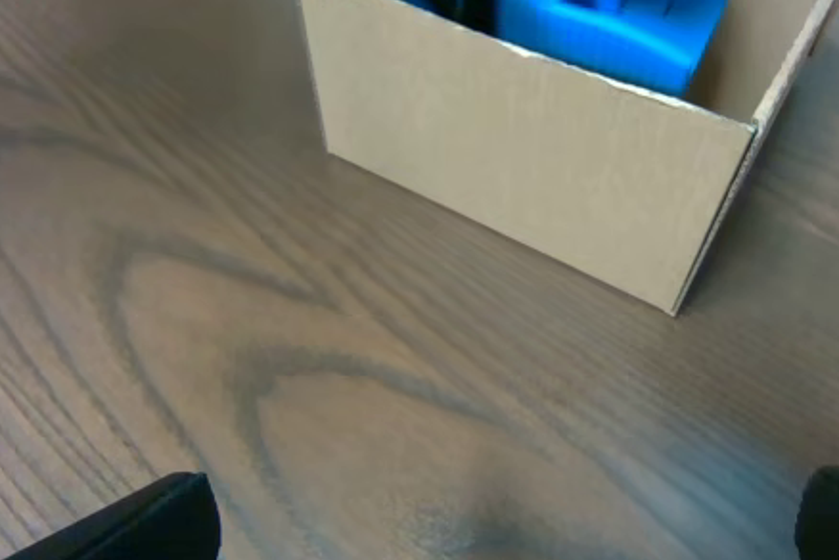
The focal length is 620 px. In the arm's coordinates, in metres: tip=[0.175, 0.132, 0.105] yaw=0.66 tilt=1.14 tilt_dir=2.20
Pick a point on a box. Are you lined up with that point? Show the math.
Box: pixel (592, 165)
Where the gripper would land if lowered vertically: below the picture
Error right in the picture ≈ 0.037 m
Error up in the picture ≈ 0.151 m
Picture right, in the arm's axes = (cos(yaw), sin(yaw)) = (cos(0.66), sin(0.66)) = (0.790, 0.613)
Picture up, in the arm's axes = (-sin(yaw), cos(yaw)) = (-0.613, 0.790)
Move = error right · picture right + error up · picture up = 0.037 · (0.790, 0.613) + 0.151 · (-0.613, 0.790) = (-0.063, 0.142) m
Target = tip + move = (0.175, 0.132) + (-0.063, 0.142) = (0.112, 0.274) m
Length of the move = √((-0.063)² + 0.142²) = 0.155 m
Lined up (within 0.02 m)? 0.155 ≥ 0.02, so no
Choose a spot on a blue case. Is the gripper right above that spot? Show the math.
Blue case: pixel (617, 12)
Where the gripper would land if lowered vertically: below the picture
Error right in the picture ≈ 0.043 m
Error up in the picture ≈ 0.194 m
Picture right, in the arm's axes = (cos(yaw), sin(yaw)) = (cos(0.66), sin(0.66)) = (0.790, 0.613)
Picture up, in the arm's axes = (-sin(yaw), cos(yaw)) = (-0.613, 0.790)
Move = error right · picture right + error up · picture up = 0.043 · (0.790, 0.613) + 0.194 · (-0.613, 0.790) = (-0.085, 0.180) m
Target = tip + move = (0.175, 0.132) + (-0.085, 0.180) = (0.090, 0.312) m
Length of the move = √((-0.085)² + 0.180²) = 0.199 m
Lined up (within 0.02 m)? 0.199 ≥ 0.02, so no
